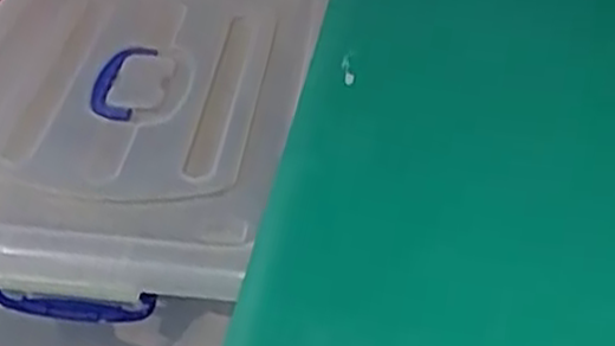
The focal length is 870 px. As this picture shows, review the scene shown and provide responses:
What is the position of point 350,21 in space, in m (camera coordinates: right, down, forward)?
(0.053, -0.184, 1.059)

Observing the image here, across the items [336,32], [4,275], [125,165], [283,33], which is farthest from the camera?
[283,33]

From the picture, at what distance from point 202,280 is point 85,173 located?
21.4 centimetres

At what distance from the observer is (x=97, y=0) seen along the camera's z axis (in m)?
1.262

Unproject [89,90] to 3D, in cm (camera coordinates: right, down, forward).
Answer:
(-27.1, -10.2, 108.8)

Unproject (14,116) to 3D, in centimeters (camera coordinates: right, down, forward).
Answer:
(-34.3, -6.6, 103.1)

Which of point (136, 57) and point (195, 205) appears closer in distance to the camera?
point (195, 205)

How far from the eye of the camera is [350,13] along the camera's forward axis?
3.429 ft

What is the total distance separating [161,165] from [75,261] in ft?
0.522

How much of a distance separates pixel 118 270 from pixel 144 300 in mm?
41

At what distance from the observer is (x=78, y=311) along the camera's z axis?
3.047 ft

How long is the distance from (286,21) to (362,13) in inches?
8.39

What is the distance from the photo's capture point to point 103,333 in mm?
1150

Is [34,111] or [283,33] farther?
[283,33]

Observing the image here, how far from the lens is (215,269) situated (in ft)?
2.882

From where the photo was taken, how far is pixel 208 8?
121.4 centimetres

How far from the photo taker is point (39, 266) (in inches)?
35.14

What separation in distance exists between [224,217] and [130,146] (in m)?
0.172

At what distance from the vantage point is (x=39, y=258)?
2.938 feet

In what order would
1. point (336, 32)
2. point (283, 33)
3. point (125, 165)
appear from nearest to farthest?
1. point (125, 165)
2. point (336, 32)
3. point (283, 33)

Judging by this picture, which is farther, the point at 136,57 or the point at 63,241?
the point at 136,57

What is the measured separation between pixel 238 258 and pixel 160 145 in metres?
0.205

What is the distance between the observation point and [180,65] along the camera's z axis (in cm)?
113.7
